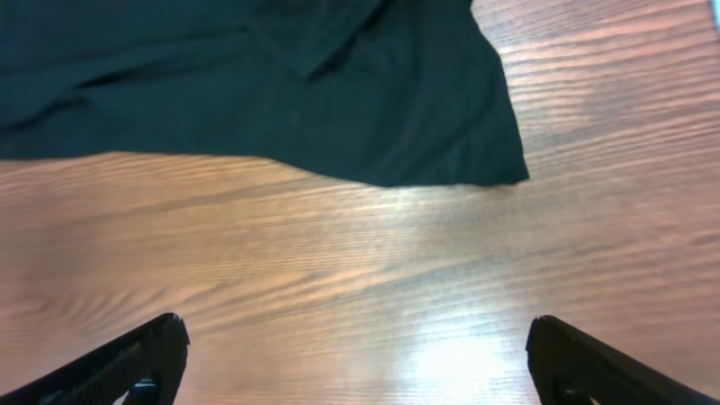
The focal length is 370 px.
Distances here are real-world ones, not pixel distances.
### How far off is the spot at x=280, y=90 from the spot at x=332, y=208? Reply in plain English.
Approximately 11.4 cm.

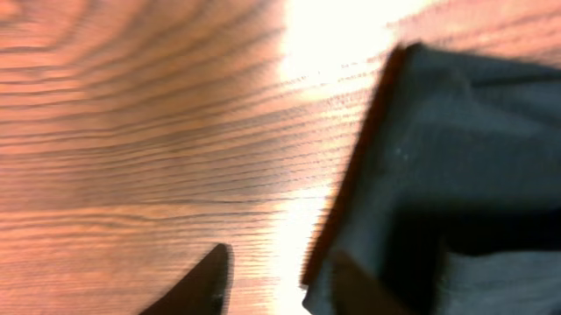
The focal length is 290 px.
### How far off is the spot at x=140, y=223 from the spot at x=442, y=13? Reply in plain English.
Approximately 22.3 cm.

